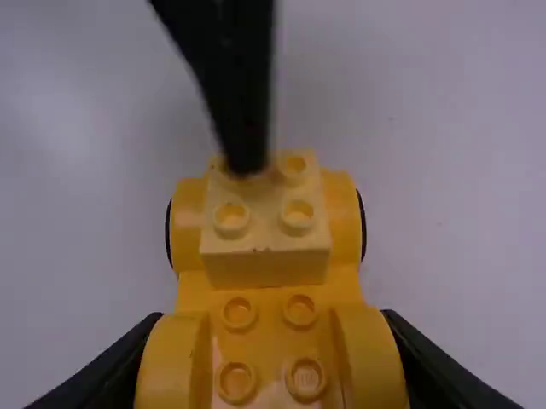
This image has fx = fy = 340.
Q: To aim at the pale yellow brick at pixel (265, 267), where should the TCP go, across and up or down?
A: left by 3 mm, up by 25 mm
